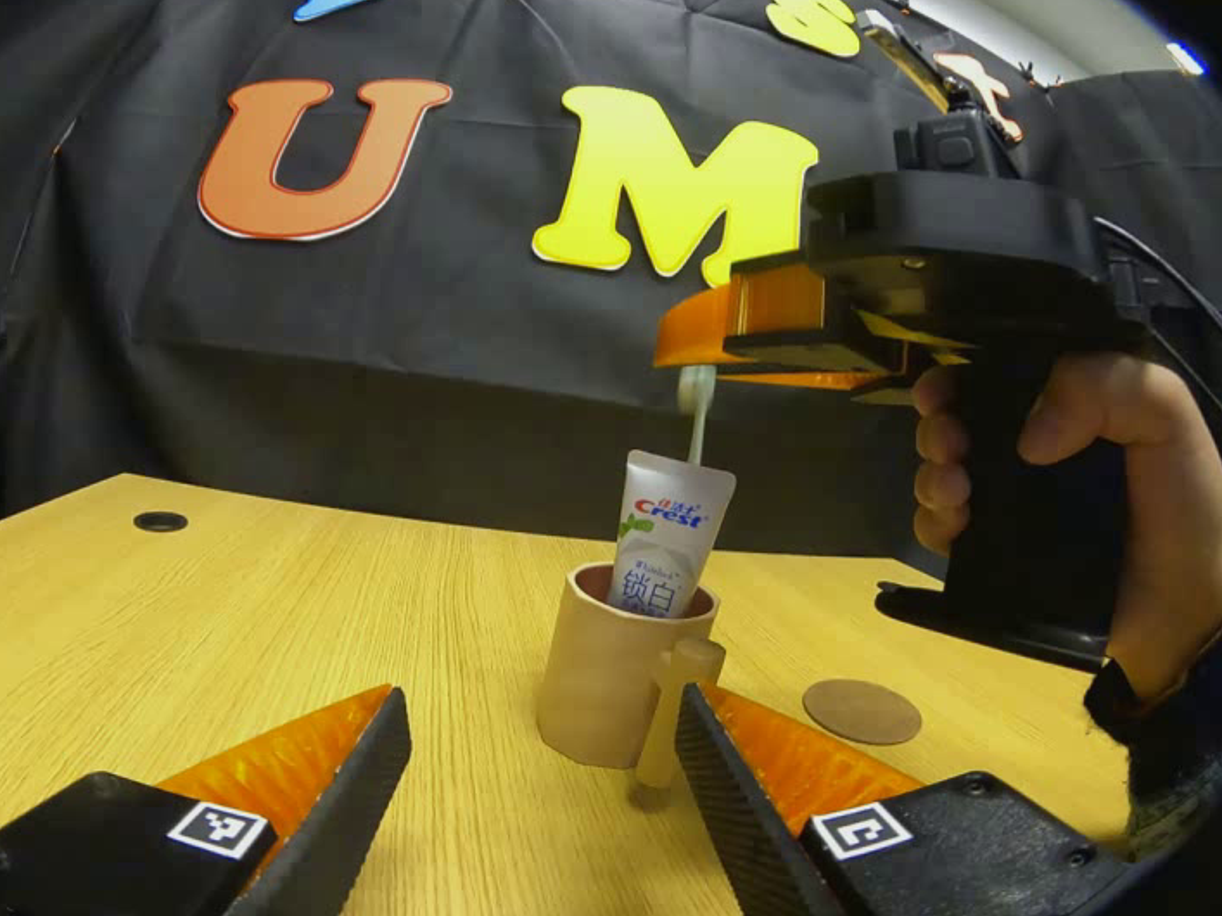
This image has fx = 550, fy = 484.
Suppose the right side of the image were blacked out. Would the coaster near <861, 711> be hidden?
yes
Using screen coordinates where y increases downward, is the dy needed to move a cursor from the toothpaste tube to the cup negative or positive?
positive
